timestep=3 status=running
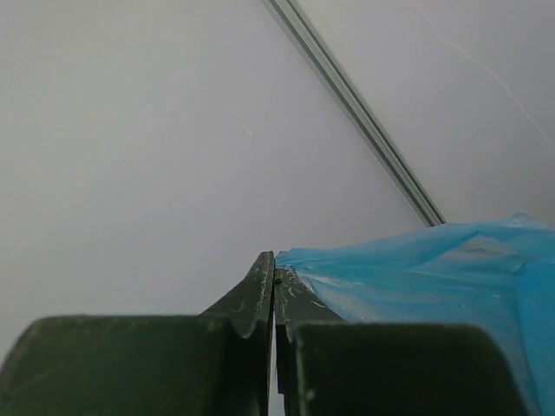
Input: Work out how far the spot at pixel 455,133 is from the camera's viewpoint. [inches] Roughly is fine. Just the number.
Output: 23
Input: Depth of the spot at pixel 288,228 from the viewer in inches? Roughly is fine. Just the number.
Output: 20
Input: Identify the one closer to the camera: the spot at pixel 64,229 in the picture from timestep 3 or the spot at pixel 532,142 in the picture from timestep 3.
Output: spot at pixel 64,229 in the picture from timestep 3
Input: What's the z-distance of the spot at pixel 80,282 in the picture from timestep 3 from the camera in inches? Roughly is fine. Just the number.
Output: 15
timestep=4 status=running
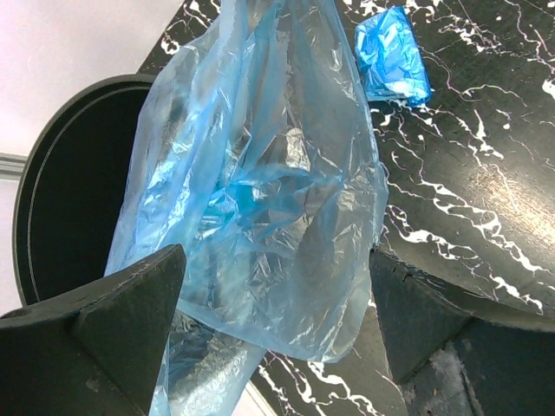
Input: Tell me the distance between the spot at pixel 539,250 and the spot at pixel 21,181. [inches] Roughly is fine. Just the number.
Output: 20
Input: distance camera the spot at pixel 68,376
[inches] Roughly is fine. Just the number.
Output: 3
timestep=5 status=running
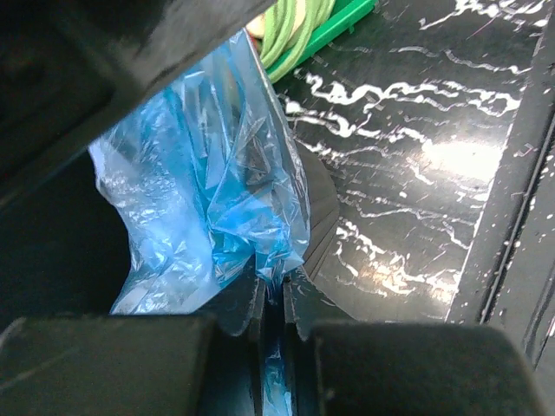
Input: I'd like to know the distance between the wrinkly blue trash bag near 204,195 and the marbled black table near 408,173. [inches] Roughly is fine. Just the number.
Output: 13
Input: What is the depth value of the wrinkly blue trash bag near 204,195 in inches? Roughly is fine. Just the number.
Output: 5
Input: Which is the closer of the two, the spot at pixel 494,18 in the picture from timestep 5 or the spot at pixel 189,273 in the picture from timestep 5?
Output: spot at pixel 189,273 in the picture from timestep 5
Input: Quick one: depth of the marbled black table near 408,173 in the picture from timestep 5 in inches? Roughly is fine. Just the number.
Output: 16
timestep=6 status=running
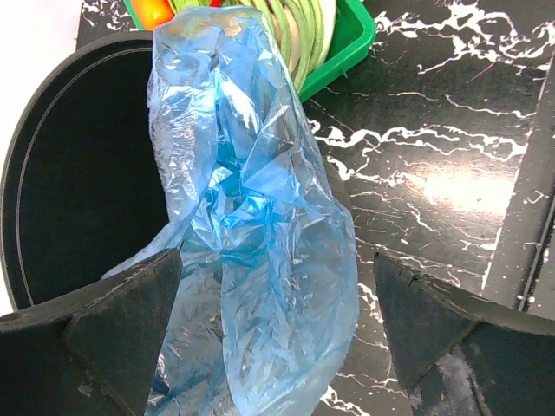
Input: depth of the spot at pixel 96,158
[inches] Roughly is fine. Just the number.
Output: 11
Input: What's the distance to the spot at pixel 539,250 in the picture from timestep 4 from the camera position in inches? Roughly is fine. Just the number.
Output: 14
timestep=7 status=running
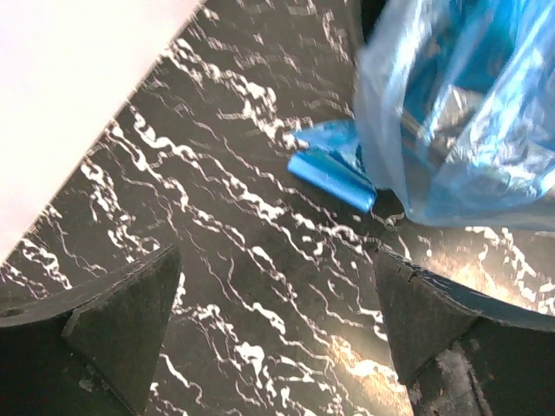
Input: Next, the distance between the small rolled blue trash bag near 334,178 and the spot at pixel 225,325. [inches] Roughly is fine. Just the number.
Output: 9
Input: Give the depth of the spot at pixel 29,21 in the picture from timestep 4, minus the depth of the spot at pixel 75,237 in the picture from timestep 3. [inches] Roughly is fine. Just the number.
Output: 2
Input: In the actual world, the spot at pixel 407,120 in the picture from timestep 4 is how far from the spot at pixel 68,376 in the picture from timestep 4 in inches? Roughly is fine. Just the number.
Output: 17
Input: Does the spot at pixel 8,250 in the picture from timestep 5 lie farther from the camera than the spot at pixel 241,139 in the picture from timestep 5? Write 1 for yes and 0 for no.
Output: 1
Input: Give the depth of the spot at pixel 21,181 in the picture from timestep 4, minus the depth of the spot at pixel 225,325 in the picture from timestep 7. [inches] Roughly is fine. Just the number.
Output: -7
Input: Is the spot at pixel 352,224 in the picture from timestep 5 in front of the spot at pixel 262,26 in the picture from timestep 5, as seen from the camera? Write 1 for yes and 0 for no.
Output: 0
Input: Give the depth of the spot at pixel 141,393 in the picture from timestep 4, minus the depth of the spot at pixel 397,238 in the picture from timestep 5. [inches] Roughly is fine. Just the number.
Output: -13
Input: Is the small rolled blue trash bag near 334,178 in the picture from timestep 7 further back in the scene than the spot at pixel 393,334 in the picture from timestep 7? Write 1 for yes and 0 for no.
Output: 1
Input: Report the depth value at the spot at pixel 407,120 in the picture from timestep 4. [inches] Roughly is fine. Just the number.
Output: 17
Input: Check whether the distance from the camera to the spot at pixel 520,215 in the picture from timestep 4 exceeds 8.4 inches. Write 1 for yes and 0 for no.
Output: 1
